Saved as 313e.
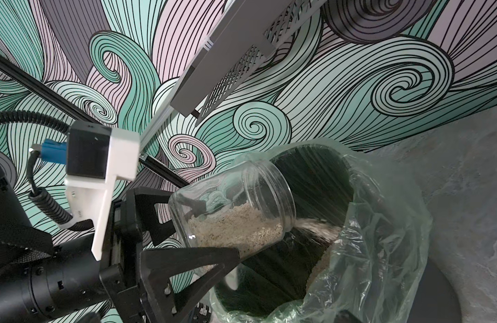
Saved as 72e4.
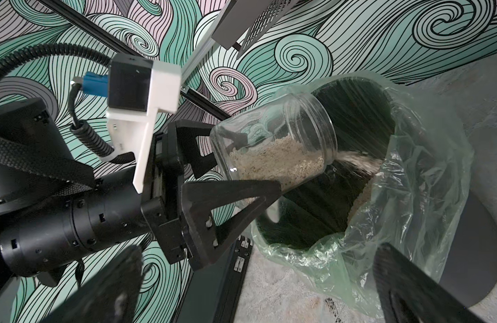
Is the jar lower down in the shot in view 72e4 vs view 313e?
No.
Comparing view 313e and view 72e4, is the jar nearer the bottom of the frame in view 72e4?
No.
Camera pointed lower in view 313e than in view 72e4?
No.
